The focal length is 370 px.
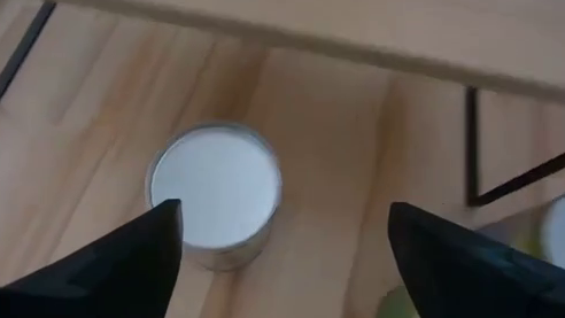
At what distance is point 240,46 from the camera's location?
339 mm

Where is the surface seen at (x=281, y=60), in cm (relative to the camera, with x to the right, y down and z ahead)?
(-0.1, -8.9, 33.6)

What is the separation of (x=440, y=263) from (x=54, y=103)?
32.0 cm

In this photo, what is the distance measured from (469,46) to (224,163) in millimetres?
128

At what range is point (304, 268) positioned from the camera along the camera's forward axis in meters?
0.267

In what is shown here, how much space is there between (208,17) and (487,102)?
0.275 m

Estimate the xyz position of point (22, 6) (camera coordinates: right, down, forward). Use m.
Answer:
(-0.247, -0.145, 0.335)

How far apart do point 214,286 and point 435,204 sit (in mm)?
179

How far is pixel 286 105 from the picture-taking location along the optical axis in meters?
0.319

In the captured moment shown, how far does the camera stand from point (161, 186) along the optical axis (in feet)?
0.612

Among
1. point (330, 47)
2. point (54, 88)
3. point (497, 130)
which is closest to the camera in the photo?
point (330, 47)

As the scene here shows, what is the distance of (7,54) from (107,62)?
0.090m

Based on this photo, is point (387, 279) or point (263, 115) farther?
point (263, 115)

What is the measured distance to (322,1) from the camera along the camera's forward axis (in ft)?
0.566

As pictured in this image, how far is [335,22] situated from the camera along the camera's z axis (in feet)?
0.553

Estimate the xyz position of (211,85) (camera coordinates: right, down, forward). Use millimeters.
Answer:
(-62, -64, 320)

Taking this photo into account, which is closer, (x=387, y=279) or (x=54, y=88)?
(x=387, y=279)

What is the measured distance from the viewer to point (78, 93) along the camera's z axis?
1.001 ft

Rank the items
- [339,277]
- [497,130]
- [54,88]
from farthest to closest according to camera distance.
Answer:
[497,130] > [54,88] > [339,277]

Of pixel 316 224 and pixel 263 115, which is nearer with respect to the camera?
pixel 316 224

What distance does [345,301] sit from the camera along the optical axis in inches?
10.27

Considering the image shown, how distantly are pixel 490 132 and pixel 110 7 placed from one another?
12.02 inches

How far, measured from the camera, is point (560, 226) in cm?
19.4
